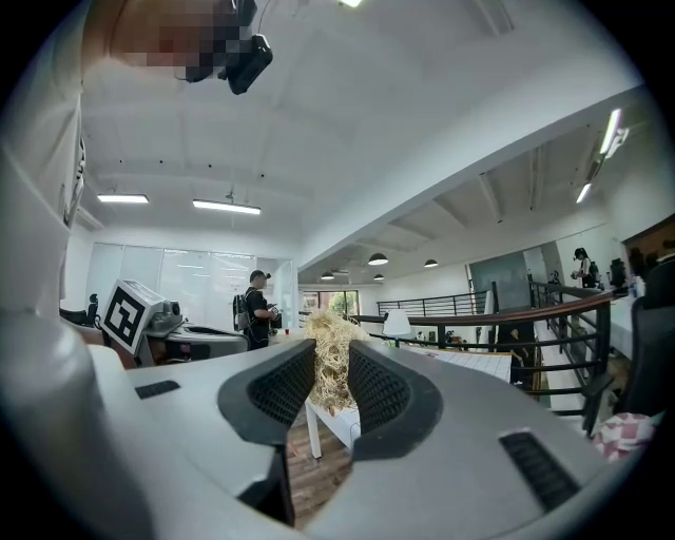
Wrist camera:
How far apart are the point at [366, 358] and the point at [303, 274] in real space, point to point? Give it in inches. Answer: Approx. 252.1 in
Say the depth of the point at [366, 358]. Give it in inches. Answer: Approx. 3.3 in
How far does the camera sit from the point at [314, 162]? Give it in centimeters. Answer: Approx. 271.5 cm
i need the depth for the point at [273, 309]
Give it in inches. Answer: Approx. 79.5 in
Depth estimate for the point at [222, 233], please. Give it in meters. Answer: Approx. 3.257 m
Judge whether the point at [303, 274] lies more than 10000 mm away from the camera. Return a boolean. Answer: False
